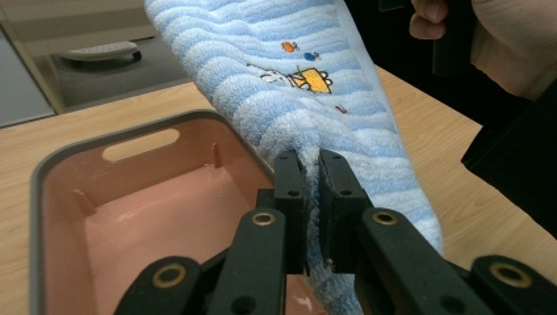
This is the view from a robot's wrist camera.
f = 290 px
Pixel (x=208, y=134) and pixel (x=44, y=28): which is further from the camera? Tell me briefly. That's pixel (x=44, y=28).
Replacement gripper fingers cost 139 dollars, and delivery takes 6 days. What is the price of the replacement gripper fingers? 139 dollars
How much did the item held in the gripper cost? Can't tell from the photo.
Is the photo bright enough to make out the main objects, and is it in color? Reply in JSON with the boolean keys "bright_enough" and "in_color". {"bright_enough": true, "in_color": true}
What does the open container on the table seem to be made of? Plastic
Need the closer of pixel (x=461, y=46) and the bin seen at (x=141, y=197) to the camera. Tell me briefly. Should be pixel (x=461, y=46).
